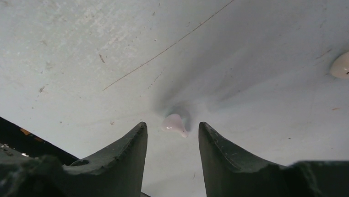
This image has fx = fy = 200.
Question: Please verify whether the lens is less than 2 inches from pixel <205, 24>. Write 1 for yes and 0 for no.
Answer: 0

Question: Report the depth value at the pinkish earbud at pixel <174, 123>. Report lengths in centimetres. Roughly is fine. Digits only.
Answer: 16

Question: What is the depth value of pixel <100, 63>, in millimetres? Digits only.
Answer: 133

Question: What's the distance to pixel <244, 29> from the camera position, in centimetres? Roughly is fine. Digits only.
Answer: 12

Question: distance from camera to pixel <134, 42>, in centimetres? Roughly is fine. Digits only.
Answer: 12

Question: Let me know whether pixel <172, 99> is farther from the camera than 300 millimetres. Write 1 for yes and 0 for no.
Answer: 0

